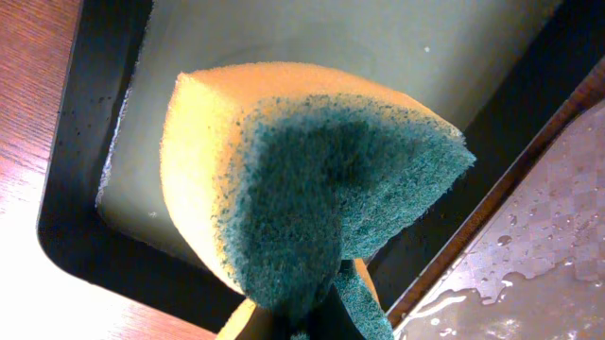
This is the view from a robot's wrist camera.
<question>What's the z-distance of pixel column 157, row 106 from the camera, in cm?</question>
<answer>Roughly 16.9 cm.</answer>
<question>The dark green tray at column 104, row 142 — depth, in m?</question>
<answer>Roughly 0.170 m.</answer>
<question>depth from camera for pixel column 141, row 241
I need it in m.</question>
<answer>Roughly 0.201 m.</answer>
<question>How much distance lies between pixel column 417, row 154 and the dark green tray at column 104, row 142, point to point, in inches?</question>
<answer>Roughly 6.7 in.</answer>
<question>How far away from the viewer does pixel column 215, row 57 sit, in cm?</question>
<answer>Roughly 15.9 cm.</answer>
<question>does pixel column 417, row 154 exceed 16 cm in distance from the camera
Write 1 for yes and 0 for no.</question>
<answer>0</answer>
